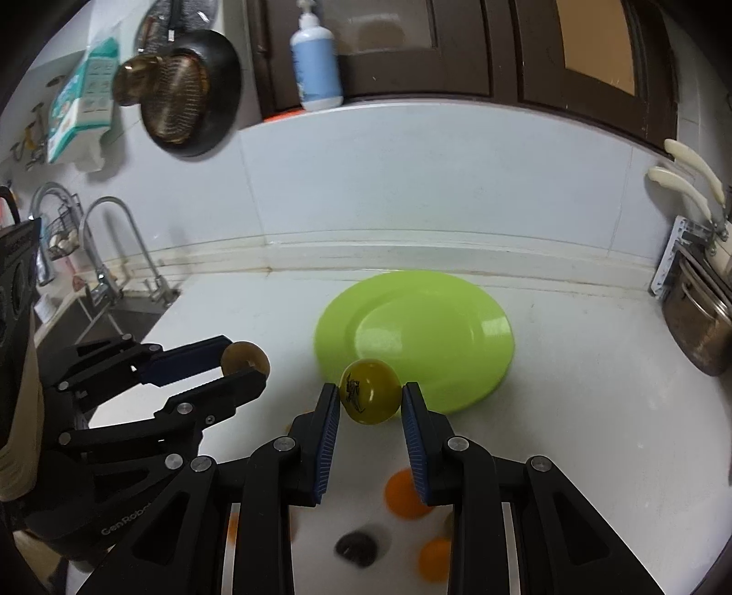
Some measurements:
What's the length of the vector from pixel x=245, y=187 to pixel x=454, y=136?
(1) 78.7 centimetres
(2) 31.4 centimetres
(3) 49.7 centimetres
2
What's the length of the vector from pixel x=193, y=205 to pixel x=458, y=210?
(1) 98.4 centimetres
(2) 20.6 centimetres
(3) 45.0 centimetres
3
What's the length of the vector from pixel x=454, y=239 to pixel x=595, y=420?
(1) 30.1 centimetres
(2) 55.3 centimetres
1
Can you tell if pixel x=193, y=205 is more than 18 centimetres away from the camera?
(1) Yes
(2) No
1
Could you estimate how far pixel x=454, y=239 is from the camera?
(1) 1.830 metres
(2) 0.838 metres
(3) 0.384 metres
3
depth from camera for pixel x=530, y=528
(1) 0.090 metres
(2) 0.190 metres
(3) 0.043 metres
3
